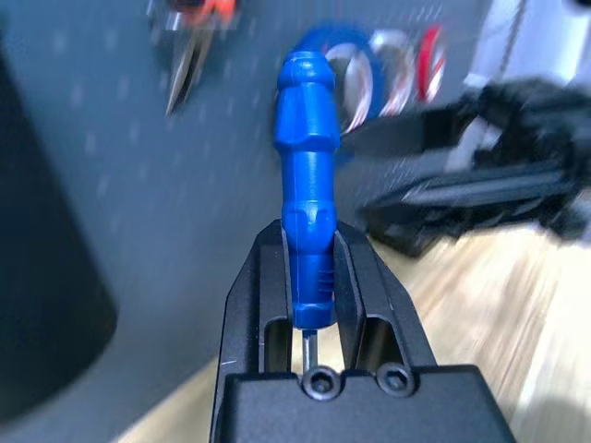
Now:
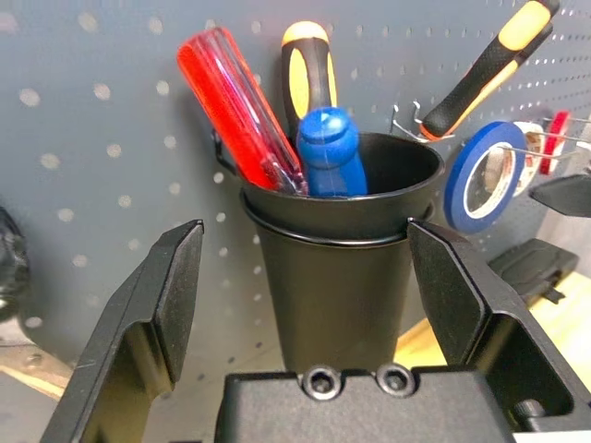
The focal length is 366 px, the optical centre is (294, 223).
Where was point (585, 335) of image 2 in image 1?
[472, 271]
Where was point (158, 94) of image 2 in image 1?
out of view
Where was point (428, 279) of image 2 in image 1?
on the gripper
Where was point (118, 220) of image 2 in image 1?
out of view
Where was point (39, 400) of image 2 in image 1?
out of view
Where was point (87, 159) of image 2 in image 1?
out of view
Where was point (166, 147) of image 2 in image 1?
out of view
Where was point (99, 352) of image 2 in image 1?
on the gripper
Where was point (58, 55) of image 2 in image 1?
out of view
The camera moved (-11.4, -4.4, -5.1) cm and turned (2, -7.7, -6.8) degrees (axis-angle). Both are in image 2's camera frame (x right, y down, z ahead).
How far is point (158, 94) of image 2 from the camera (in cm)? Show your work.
Same point in image 1: out of view, so can't triangulate
Depth ≈ 15.5 cm
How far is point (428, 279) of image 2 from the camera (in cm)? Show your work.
Same point in image 1: it moves with the camera, so can't triangulate
Depth ≈ 11.2 cm
